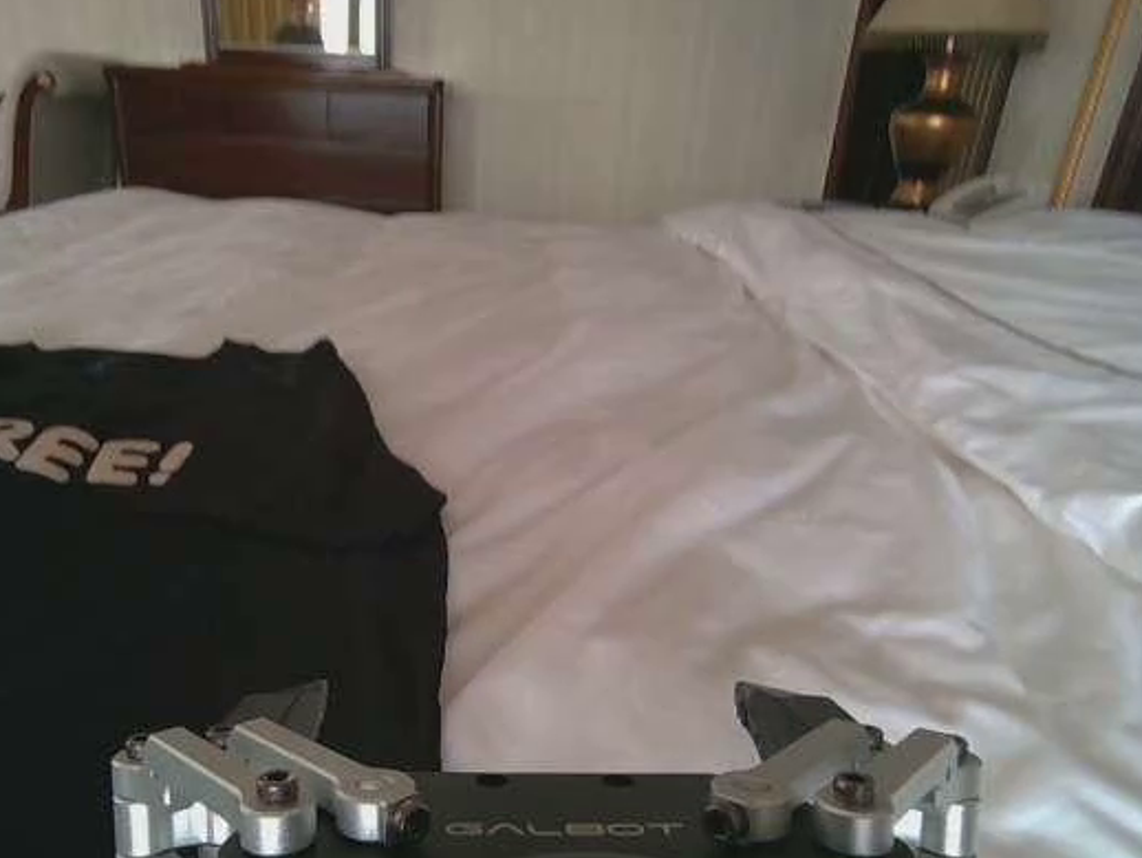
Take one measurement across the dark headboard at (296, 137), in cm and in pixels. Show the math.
Real size: about 112.7 cm
Edge pixels: (118, 127), (440, 146)
Apparent size = sqrt((440 - 118)^2 + (146 - 127)^2) = 323 px
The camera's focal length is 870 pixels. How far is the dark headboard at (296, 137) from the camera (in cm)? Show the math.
Distance = focal length * real size / apparent size = 870 * 112.7 / 323 = 303.6 cm
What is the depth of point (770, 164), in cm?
353.3
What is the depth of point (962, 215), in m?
2.013
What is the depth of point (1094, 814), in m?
0.323
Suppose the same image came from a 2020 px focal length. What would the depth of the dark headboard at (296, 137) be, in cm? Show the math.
Distance = focal length * real size / apparent size = 2020 * 112.7 / 323 = 704.8 cm
